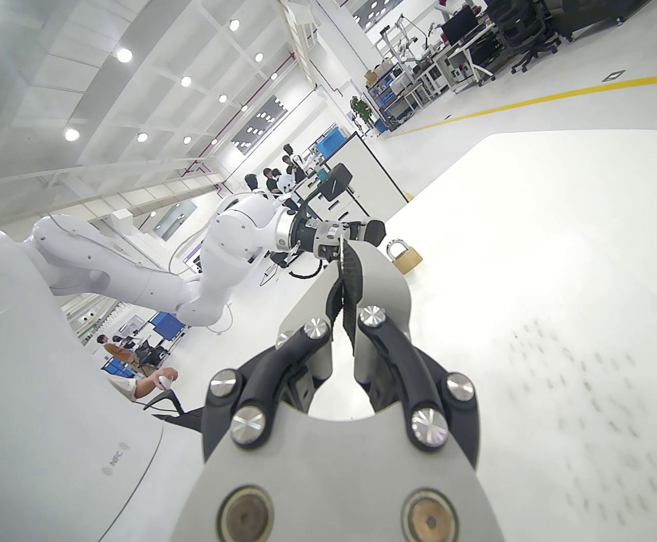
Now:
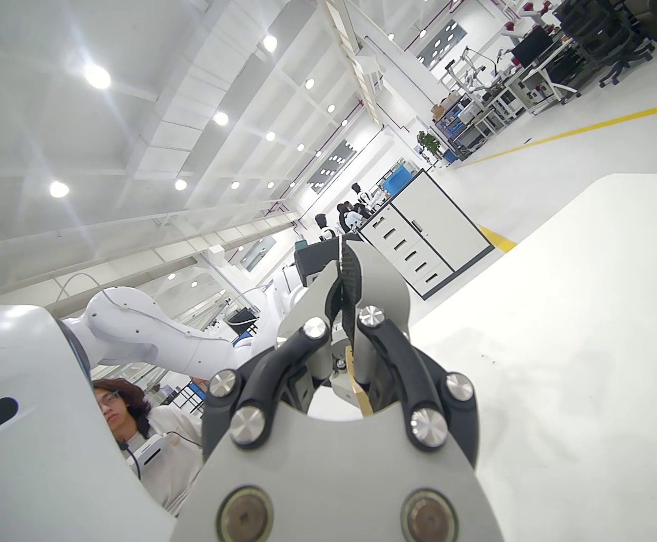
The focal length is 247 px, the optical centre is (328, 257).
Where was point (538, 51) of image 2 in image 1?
[464, 31]
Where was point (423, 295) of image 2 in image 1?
hidden
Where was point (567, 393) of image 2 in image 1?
[446, 261]
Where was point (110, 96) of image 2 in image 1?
out of view
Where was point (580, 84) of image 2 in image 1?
[496, 68]
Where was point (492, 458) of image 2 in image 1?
hidden
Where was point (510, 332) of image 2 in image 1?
[416, 240]
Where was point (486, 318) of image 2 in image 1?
[401, 236]
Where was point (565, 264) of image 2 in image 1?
[454, 194]
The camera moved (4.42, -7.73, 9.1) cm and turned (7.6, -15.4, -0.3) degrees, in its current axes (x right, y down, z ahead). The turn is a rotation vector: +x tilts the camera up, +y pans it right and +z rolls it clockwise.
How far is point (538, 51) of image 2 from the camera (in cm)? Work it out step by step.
In image 1: (464, 31)
Lens distortion: too large to triangulate
Estimated depth ≈ 297.3 cm
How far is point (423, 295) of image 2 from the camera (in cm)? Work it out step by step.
In image 1: hidden, so can't triangulate
Estimated depth ≈ 240.4 cm
